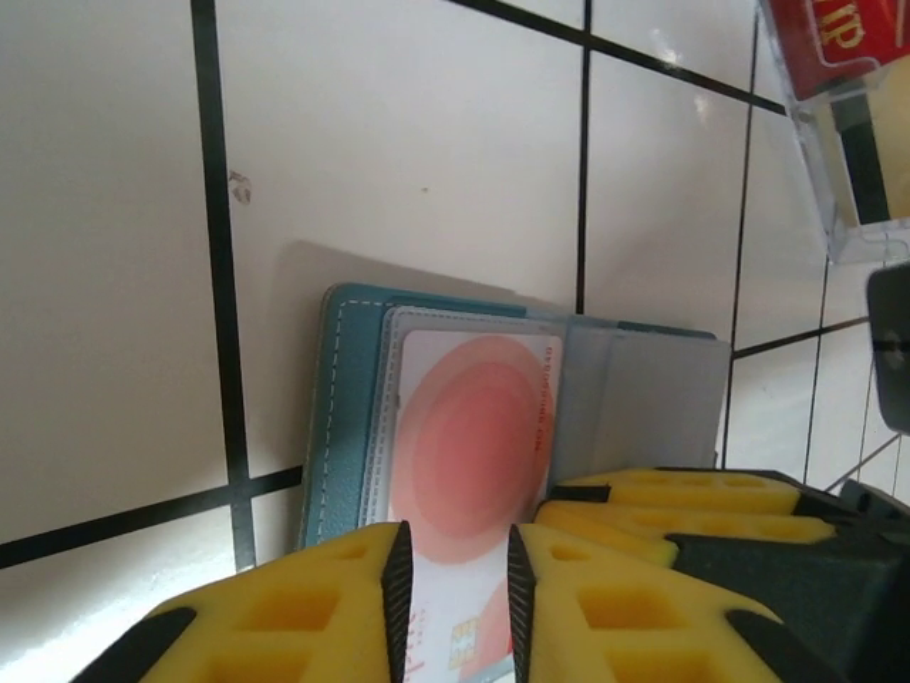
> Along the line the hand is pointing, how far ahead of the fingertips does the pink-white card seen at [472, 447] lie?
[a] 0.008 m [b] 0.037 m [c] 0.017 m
[b]
